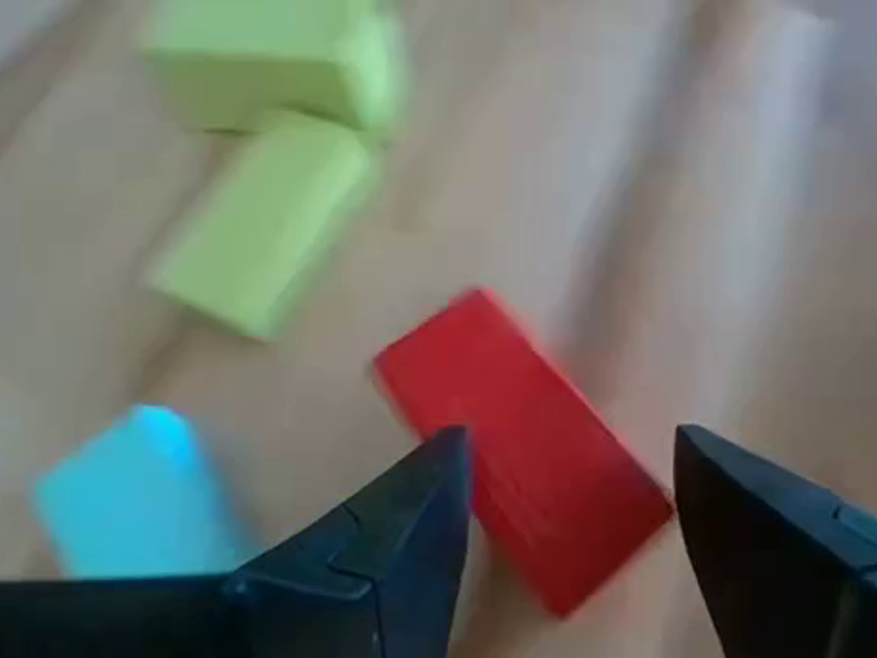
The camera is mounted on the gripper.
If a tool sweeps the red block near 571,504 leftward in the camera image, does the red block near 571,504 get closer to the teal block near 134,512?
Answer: yes
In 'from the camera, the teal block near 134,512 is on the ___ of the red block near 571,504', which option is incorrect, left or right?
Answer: right
